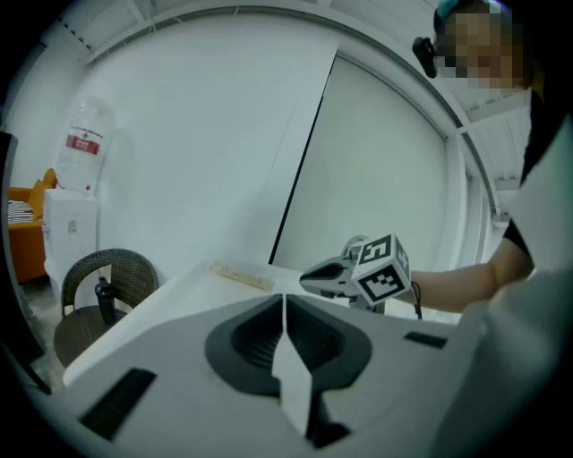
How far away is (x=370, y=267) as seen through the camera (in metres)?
0.162

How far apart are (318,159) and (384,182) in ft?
1.542

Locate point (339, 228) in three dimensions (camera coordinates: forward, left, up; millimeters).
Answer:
(704, -288, -3)

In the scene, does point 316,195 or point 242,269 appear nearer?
point 242,269

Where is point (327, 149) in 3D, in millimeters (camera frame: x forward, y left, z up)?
(663, -222, 429)

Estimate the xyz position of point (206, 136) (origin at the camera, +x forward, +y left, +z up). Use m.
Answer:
(0.433, 0.321, 0.368)

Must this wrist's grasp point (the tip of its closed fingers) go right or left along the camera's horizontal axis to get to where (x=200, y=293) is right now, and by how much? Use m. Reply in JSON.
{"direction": "left", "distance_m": 0.217}

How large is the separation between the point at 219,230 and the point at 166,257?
0.281 metres

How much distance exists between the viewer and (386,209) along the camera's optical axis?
74.7 centimetres

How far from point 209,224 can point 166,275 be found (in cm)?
33.3

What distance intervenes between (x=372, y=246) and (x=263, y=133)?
0.531m

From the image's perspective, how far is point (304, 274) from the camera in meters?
0.283

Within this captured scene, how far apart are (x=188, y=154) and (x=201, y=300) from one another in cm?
53.0

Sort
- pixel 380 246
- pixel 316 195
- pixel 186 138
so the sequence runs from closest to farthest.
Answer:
pixel 380 246
pixel 186 138
pixel 316 195

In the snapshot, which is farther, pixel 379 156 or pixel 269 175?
pixel 379 156

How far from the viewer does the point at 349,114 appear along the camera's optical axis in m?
0.665

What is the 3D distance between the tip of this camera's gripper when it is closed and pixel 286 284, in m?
0.404

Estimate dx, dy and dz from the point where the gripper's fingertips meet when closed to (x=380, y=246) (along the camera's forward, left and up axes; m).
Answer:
(0.069, -0.134, 0.026)

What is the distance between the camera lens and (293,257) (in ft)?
2.228

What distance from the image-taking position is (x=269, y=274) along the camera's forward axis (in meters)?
0.494

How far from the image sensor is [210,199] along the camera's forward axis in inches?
18.16

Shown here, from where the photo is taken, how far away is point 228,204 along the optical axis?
1.548 feet

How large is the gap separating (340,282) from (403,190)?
97.7cm

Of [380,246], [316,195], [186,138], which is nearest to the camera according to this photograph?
[380,246]

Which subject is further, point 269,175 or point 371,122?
point 371,122

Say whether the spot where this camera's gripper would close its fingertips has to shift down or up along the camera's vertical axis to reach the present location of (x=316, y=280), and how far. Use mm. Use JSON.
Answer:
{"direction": "down", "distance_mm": 48}

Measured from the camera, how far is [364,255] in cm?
19.4
